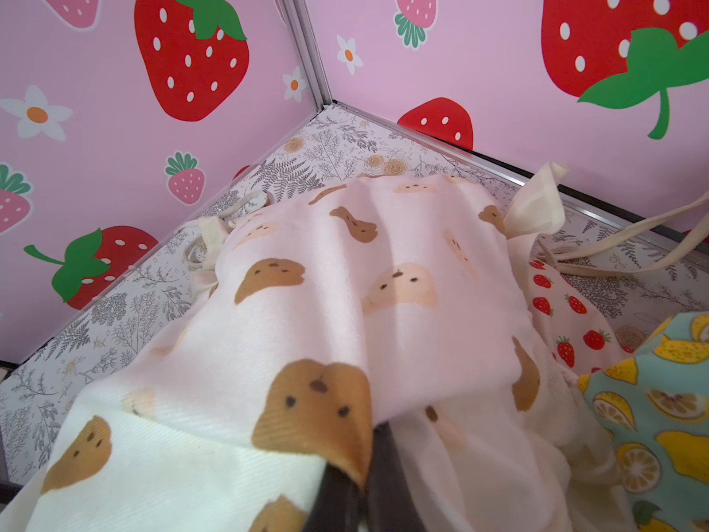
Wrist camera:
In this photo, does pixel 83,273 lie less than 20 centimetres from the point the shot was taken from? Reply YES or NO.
NO
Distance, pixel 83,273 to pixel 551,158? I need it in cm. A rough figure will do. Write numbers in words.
seventy-five centimetres
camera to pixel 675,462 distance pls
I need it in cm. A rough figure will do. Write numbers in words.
thirteen centimetres
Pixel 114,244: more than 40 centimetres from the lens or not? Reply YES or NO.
YES
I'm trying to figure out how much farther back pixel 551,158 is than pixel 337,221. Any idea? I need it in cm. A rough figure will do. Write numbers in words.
twenty-five centimetres
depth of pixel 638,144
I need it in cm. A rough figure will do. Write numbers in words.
thirty-three centimetres
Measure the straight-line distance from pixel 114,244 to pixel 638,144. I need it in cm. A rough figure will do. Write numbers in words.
seventy-seven centimetres
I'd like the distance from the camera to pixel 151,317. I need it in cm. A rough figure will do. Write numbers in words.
forty-six centimetres
